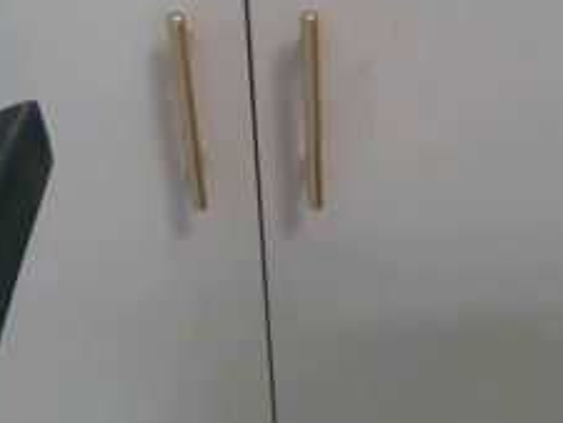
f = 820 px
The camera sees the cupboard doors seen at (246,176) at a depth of 54.9 cm.
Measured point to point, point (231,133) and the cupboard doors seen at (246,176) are 3.6 cm apart.
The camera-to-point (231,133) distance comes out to 52.7 cm.
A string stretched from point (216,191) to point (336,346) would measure 18.0 cm.
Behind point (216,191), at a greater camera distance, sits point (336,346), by 10.1 cm.
